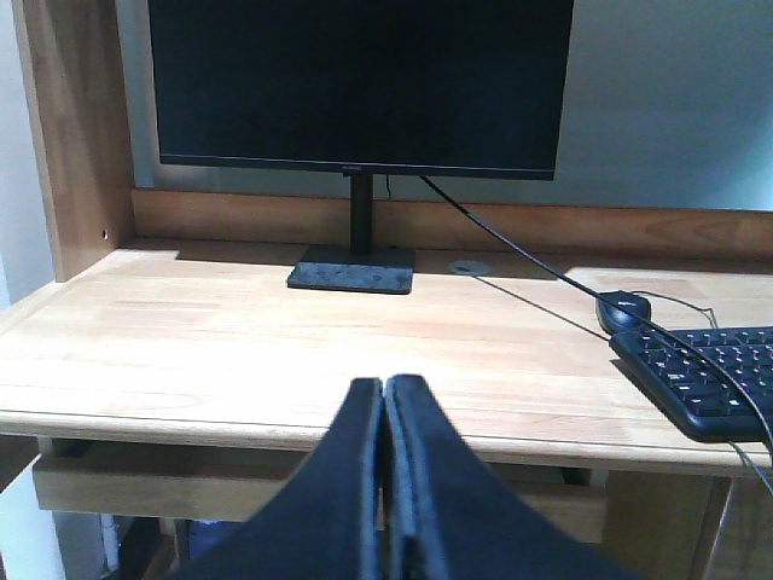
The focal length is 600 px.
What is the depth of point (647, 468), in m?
0.512
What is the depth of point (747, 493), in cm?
53.5
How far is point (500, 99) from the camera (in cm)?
78.0
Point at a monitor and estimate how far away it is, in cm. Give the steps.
Position in the image: (361, 79)
Endpoints: (160, 146), (557, 146)
Span in the image = 557 − 160 = 397 px
True span ≈ 53.4 cm
Distance from the camera = focal length × true span ÷ span in the image = 600 × 53.4 ÷ 397 = 80.7 cm
